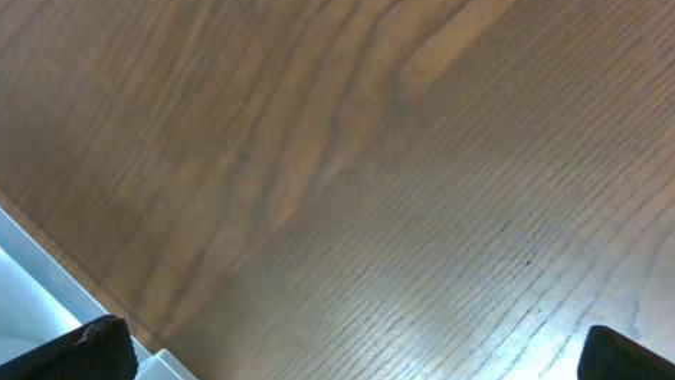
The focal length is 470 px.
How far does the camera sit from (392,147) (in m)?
0.252

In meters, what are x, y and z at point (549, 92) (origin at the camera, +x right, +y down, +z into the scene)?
(0.107, -0.049, 0.232)

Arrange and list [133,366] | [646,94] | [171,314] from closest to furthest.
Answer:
[133,366] < [646,94] < [171,314]

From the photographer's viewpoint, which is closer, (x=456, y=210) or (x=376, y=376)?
(x=456, y=210)

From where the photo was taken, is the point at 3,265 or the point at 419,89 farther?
the point at 3,265

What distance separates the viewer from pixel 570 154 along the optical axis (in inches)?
9.29

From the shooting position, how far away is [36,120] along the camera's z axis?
0.949 feet

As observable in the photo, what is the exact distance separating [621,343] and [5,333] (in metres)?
0.377

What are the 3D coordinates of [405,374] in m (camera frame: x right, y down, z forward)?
(0.041, 0.110, 0.276)

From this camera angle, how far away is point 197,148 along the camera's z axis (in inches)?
10.75

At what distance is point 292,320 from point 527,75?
190 mm

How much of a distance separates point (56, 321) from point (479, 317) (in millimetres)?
273

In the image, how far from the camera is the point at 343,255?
269mm

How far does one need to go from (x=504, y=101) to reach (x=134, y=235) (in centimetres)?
23.0

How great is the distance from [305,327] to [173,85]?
16.1 cm

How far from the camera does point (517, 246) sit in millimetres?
250

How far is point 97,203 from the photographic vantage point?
0.960ft

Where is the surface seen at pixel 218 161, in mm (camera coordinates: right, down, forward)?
(-69, -16, 272)

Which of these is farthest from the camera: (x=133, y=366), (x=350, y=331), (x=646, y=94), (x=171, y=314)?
(x=171, y=314)

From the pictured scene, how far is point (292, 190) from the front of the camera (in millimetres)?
267

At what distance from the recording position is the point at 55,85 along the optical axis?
11.12 inches

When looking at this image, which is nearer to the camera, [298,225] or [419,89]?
[419,89]

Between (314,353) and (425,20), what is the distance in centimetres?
20.1
